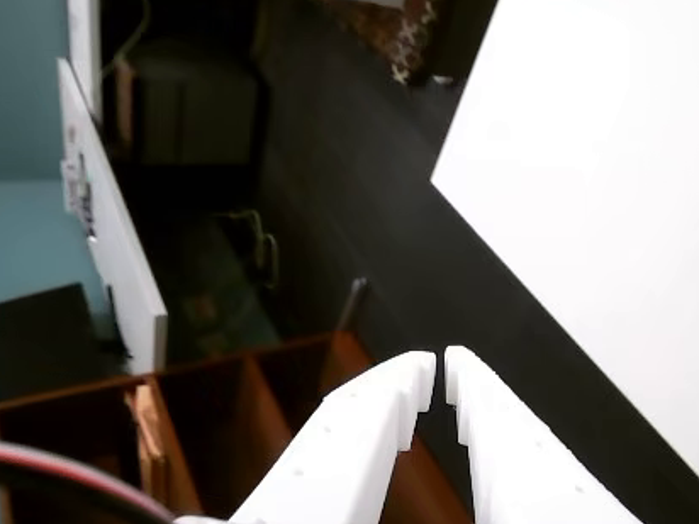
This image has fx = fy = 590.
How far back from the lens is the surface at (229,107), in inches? Its depth is about 134.2 in.
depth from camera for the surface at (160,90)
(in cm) It's 325.2 cm away.
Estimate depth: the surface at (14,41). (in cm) The surface at (14,41) sits about 388.9 cm away.
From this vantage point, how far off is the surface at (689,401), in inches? 13.5 in from the camera.
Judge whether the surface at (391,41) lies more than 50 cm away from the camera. yep
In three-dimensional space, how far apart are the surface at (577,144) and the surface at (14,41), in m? My estimate is 4.315 m.
